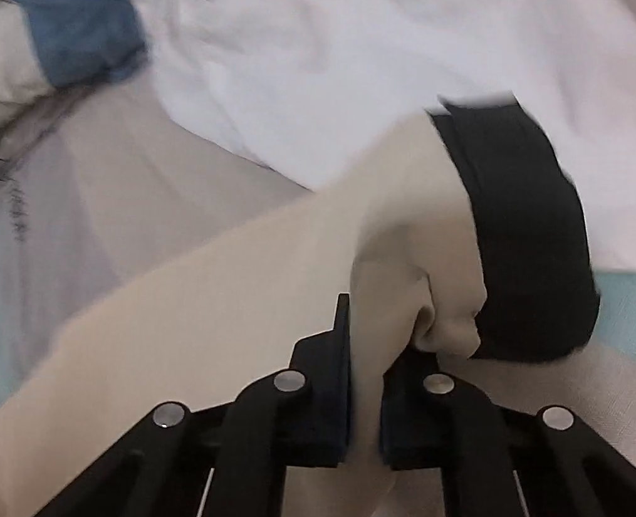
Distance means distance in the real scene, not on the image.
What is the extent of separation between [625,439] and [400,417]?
12.6 centimetres

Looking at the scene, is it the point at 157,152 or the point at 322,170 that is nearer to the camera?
the point at 322,170

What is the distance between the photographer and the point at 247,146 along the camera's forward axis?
240mm

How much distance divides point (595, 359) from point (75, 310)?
0.31 metres

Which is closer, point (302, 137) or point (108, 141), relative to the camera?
point (302, 137)

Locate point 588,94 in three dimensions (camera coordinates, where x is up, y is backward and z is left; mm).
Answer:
(77, -142, -131)

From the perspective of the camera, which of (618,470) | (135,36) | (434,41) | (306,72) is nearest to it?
(618,470)

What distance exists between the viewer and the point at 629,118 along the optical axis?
5.24 inches

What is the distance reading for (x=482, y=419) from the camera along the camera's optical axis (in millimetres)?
65

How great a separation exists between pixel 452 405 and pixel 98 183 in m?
0.32

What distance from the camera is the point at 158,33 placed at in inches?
12.03

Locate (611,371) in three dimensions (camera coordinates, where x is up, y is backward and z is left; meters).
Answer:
(-0.054, -0.126, -0.123)

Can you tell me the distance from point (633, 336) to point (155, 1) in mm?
460

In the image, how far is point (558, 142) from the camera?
0.498 feet

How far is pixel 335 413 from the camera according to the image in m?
0.07

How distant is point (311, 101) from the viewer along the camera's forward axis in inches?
8.45

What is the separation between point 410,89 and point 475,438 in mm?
173

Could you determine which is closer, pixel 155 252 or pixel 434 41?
pixel 434 41

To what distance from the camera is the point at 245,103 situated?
24.4 cm

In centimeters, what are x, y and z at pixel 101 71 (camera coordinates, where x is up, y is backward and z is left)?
(22.1, -39.0, 28.0)

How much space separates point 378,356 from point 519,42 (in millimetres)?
178

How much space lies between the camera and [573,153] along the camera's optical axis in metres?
0.15

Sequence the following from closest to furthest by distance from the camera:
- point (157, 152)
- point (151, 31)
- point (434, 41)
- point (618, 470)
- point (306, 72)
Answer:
point (618, 470), point (434, 41), point (306, 72), point (157, 152), point (151, 31)
